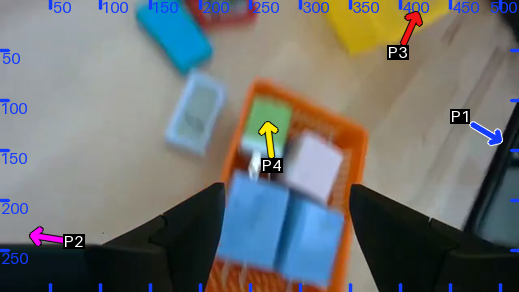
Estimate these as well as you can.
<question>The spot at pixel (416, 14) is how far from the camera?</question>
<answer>About 352mm</answer>
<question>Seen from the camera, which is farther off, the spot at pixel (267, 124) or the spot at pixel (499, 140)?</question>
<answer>The spot at pixel (499, 140)</answer>
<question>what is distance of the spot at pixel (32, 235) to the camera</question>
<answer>About 176mm</answer>
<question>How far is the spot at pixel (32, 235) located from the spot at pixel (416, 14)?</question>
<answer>About 471mm</answer>
